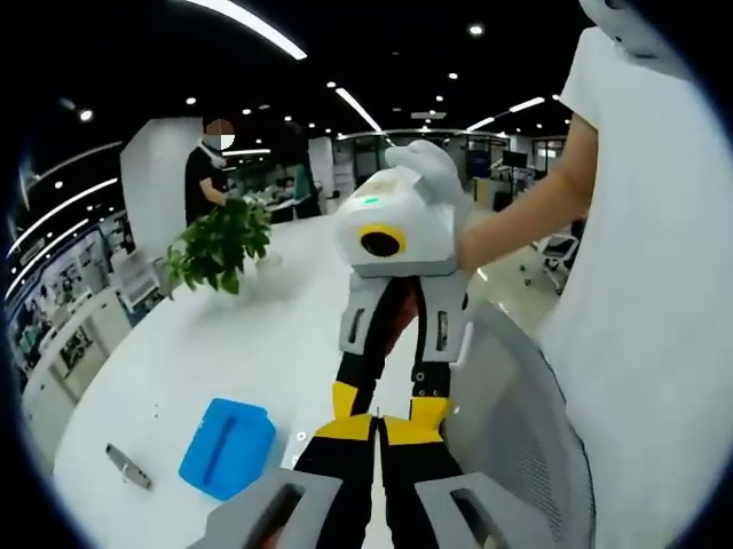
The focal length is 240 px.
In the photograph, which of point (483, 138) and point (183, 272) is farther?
point (483, 138)

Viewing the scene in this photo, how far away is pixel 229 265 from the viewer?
57.9cm

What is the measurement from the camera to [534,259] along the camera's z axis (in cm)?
267.2

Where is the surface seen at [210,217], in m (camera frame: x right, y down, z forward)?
(-0.503, -0.239, 0.557)

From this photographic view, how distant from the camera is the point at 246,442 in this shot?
0.31m

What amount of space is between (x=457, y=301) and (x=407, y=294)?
0.160 ft

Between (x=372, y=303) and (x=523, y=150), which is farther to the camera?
(x=523, y=150)

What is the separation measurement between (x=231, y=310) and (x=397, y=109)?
17.368 feet

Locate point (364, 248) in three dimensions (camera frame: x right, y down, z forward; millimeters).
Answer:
(-9, -29, 139)

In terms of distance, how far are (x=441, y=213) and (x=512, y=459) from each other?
28.9cm

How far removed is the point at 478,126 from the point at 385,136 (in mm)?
2294

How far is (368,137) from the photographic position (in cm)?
489.1

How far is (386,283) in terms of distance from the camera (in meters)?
0.17

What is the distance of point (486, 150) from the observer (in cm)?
466.9

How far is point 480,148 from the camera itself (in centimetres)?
467.5

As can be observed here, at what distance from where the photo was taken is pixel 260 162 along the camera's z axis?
14.925 feet

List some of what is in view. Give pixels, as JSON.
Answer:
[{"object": "outstretched forearm", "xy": [522, 217]}]

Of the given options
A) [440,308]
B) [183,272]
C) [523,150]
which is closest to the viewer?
[440,308]
